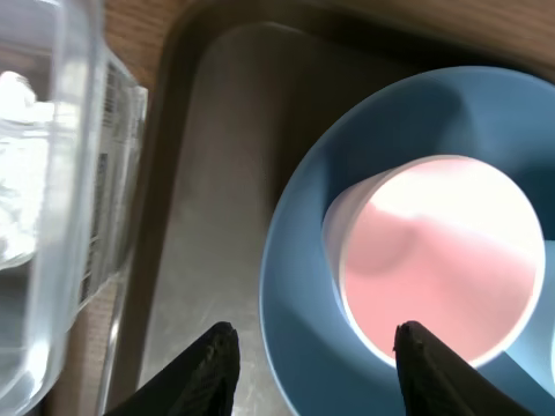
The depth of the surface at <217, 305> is 20.8 centimetres.
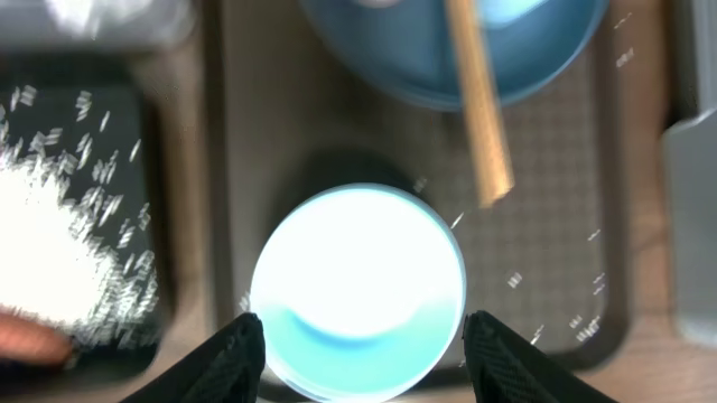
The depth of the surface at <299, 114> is 24.9 centimetres.
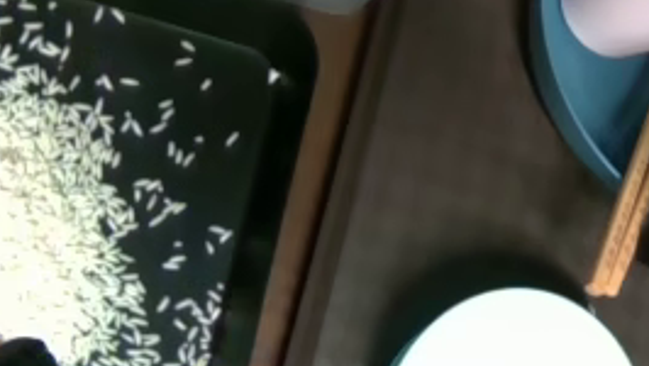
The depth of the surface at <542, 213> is 38.4 centimetres.
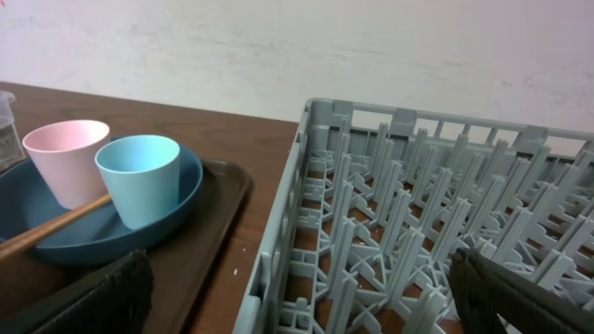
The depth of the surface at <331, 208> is 36.7 centimetres.
